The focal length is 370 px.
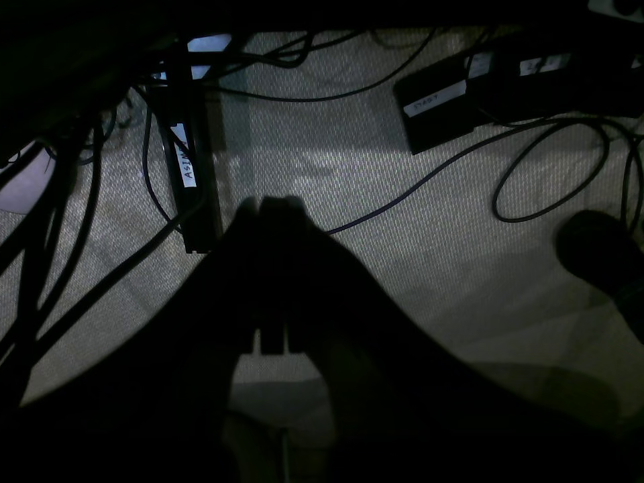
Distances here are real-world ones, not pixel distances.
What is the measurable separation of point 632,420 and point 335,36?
4.317ft

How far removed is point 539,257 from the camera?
0.705 m

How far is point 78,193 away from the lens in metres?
0.559

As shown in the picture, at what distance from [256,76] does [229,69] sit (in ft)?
0.120

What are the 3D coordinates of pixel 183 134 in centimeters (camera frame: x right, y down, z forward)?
(-19.3, -14.9, 50.1)

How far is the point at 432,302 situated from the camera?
74.3cm

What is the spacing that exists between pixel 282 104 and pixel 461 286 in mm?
478

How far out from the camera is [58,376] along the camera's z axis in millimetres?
792

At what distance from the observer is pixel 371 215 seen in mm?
624

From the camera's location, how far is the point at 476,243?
674mm

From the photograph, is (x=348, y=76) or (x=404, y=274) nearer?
(x=348, y=76)

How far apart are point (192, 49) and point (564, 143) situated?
555mm

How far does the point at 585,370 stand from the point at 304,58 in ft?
3.166

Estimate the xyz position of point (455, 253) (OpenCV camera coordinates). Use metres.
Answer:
(0.240, 0.021, 0.681)

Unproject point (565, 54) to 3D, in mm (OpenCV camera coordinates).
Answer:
(303, -233, 472)

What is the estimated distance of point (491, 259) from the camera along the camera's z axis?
0.697m

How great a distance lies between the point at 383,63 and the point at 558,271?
0.527m

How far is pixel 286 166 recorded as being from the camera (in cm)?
56.6

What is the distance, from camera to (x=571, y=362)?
35.29 inches
